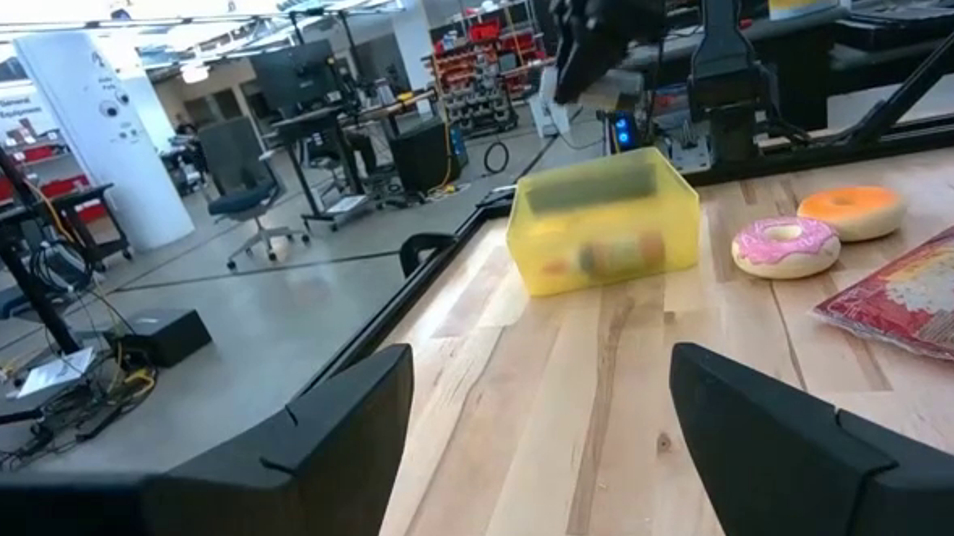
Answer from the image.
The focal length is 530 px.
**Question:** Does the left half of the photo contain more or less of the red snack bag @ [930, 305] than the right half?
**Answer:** less

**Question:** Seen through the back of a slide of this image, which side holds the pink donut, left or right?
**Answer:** left

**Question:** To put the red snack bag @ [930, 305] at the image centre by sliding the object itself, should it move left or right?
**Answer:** left

